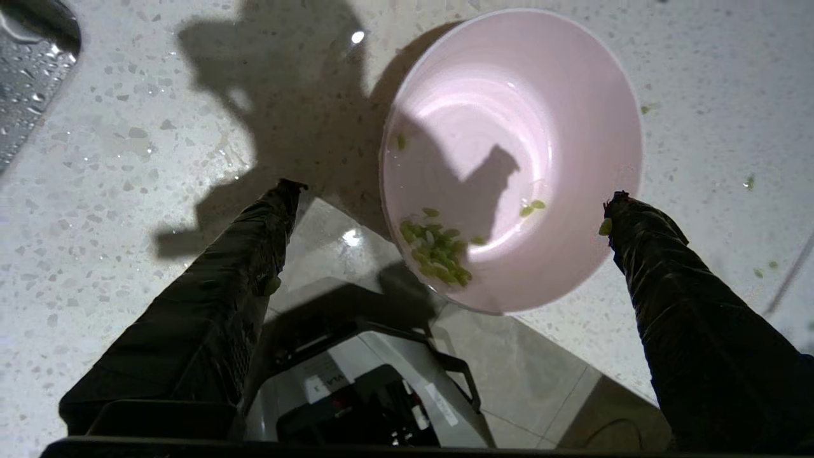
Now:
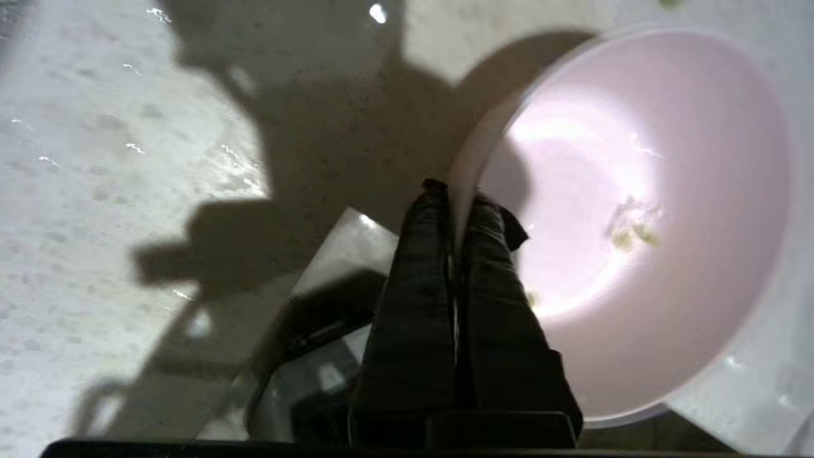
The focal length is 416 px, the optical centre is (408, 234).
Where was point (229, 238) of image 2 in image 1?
[224, 220]
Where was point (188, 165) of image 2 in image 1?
[194, 164]
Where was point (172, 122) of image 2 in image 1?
[183, 133]
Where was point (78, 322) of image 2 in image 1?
[108, 285]
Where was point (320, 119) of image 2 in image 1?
[293, 130]
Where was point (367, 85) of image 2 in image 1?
[328, 104]
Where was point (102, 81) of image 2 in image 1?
[132, 103]
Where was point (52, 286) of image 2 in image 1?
[90, 256]
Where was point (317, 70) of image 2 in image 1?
[290, 94]
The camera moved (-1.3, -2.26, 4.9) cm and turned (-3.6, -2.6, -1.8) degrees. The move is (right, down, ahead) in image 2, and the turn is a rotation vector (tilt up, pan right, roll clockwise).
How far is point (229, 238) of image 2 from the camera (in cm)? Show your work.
In image 1: (224, 220)
Lens distortion: small
With the camera's turn undone = (224, 220) rotated by (3.6, 2.6, 1.8) degrees = (246, 189)
Parallax in y = 189 - 238 = -49 px
Pixels from centre = 189 - 234 = -45 px
Depth = (focal length * move down - pixels from centre * move ahead) / parallax = (416 * (-2.26) - (-45) * 4.9) / (-49) = (-940.16 - (-220.5)) / (-49) = -719.66 / (-49) = 14.7 cm
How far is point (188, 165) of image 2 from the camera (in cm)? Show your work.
In image 1: (194, 164)
Lens distortion: small
With the camera's turn undone = (194, 164) rotated by (3.6, 2.6, 1.8) degrees = (217, 132)
Parallax in y = 132 - 165 = -33 px
Pixels from centre = 132 - 234 = -102 px
Depth = (focal length * move down - pixels from centre * move ahead) / parallax = (416 * (-2.26) - (-102) * 4.9) / (-33) = (-940.16 - (-499.8)) / (-33) = -440.36 / (-33) = 13.3 cm
